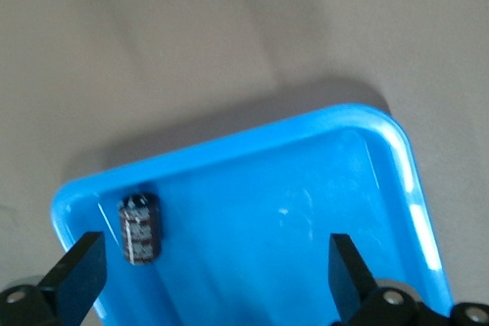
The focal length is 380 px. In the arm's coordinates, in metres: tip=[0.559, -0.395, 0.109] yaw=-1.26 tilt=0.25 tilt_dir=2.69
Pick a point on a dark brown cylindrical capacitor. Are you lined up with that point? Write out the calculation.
Dark brown cylindrical capacitor: at (138, 209)
Spot straight below the gripper: (254, 154)
Offset right in the picture: about -0.083 m
Offset up in the picture: about -0.039 m
Picture right, in the arm's axes = (cos(yaw), sin(yaw)) = (cos(-1.26), sin(-1.26)) = (0.306, -0.952)
Picture up, in the arm's axes = (-sin(yaw), cos(yaw)) = (0.952, 0.306)
Move = offset right * picture right + offset up * picture up = -0.083 * (0.306, -0.952) + (-0.039) * (0.952, 0.306) = (-0.063, 0.067) m
New position = tip + move = (0.559, -0.395) + (-0.063, 0.067) = (0.496, -0.328) m
Length of the move = sqrt((-0.063)^2 + 0.067^2) = 0.092 m
Lined up (within 0.02 m)? 0.092 >= 0.02, so no
